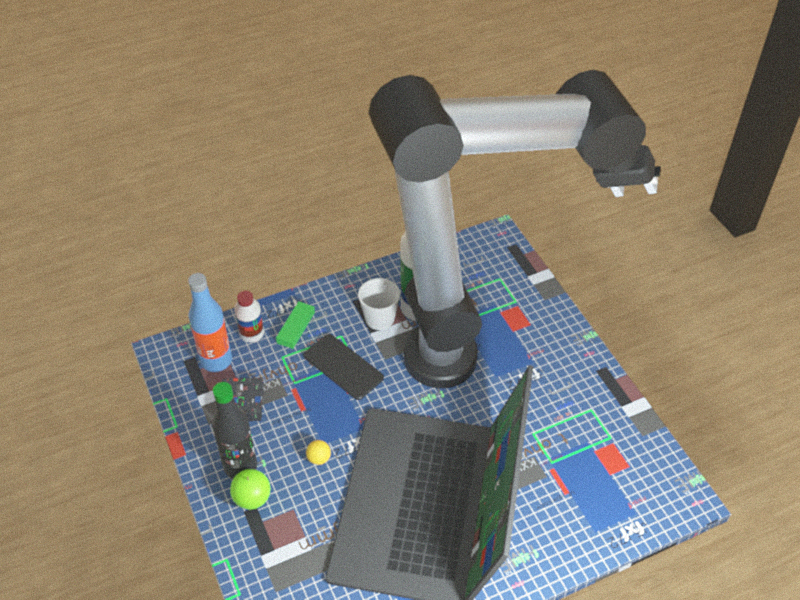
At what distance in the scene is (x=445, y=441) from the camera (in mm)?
1780

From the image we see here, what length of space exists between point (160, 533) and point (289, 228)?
1119 millimetres

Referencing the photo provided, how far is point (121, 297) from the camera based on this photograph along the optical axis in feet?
10.161

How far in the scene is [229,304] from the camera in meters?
3.078

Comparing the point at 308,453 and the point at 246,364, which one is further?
the point at 246,364

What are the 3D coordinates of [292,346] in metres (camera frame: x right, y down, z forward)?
(-0.206, 0.089, 1.922)

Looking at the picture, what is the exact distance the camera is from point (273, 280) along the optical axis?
10.303 feet

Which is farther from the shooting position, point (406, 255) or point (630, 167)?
point (406, 255)

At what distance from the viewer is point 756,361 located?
9.630ft

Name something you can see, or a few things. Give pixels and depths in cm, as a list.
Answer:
- ball (318, 452): 173.5 cm
- bottle (232, 433): 163.7 cm

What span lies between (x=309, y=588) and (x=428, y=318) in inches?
19.31

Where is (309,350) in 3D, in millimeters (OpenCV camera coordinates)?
(-173, 96, 1915)

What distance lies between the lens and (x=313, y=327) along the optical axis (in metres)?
1.961

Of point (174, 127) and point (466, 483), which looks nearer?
point (466, 483)

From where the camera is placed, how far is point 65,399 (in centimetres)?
285.5

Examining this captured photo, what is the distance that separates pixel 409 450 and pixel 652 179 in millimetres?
623

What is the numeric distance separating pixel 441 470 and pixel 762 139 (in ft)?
5.756

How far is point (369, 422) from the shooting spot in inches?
71.11
